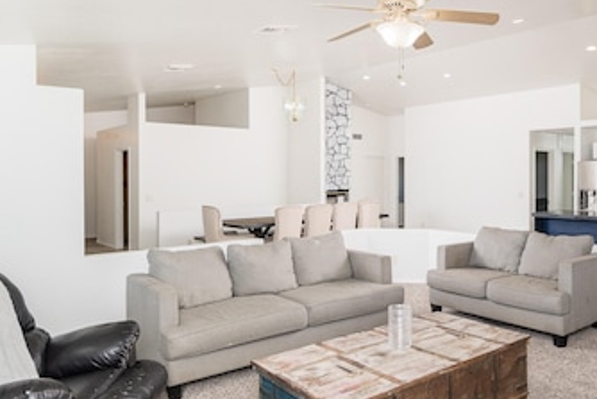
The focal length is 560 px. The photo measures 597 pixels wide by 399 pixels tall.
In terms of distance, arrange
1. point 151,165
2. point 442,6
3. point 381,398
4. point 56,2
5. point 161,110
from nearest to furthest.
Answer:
point 381,398 → point 56,2 → point 442,6 → point 151,165 → point 161,110

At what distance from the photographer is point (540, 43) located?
6.73m

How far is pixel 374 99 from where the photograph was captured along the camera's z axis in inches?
410

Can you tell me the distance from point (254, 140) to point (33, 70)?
15.5ft

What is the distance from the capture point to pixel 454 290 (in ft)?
15.8

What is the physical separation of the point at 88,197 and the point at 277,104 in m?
3.89

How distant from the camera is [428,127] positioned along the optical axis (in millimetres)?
10240

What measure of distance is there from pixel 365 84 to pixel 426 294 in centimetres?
453

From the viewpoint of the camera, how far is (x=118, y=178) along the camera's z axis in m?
9.34

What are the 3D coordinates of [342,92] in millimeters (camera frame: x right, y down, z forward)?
(763, -1739, 9285)

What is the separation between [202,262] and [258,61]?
11.0ft

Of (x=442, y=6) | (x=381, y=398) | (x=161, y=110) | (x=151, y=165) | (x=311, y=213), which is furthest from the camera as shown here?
(x=161, y=110)

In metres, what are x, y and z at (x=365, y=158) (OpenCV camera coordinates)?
(1.41, -0.82, 11.36)

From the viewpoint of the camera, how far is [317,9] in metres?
4.55

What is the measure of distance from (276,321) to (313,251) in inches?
44.2

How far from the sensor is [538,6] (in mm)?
4625

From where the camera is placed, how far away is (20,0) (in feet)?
11.8

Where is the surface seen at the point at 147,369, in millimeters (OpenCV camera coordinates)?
(-762, 882, 2941)

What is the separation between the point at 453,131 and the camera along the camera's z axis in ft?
32.1

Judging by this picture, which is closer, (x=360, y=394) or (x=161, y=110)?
(x=360, y=394)

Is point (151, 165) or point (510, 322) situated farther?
point (151, 165)

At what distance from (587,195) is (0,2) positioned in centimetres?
734

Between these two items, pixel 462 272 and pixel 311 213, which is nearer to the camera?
pixel 462 272
